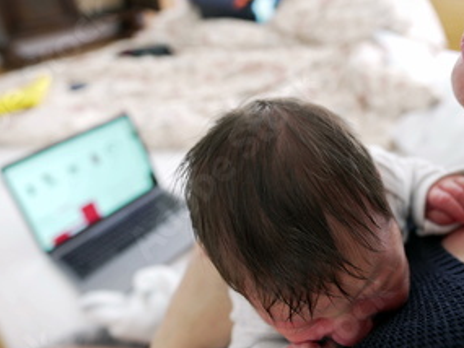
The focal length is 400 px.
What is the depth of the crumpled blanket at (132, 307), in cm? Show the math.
Edges: (82, 308), (184, 263)
True size: about 24.7 cm
Size in the image = sqrt((184 - 82)^2 + (308 - 263)^2) = 111 px
Depth = focal length * true size / size in the image = 400 * 24.7 / 111 = 89.0 cm
